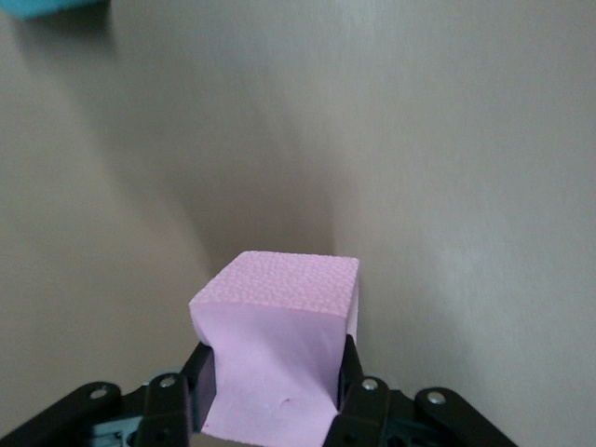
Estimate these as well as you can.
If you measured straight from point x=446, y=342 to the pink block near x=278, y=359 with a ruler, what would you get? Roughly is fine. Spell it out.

one hundred thirty-two millimetres

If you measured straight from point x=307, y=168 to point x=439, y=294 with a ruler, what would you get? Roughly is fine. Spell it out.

one hundred seven millimetres

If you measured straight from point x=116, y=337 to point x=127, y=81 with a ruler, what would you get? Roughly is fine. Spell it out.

one hundred seventy-four millimetres

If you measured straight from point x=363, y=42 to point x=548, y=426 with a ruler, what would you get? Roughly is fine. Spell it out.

two hundred fifty-three millimetres

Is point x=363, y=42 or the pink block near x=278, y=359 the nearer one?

the pink block near x=278, y=359

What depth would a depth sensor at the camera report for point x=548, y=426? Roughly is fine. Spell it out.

two hundred twenty-one millimetres

